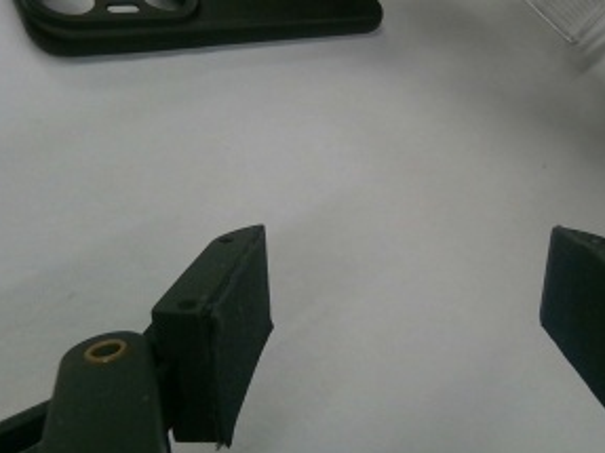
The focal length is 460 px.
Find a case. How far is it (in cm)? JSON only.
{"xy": [199, 22], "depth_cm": 19.1}
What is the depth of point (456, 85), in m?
0.253
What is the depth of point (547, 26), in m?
0.321
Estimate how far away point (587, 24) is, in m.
0.322
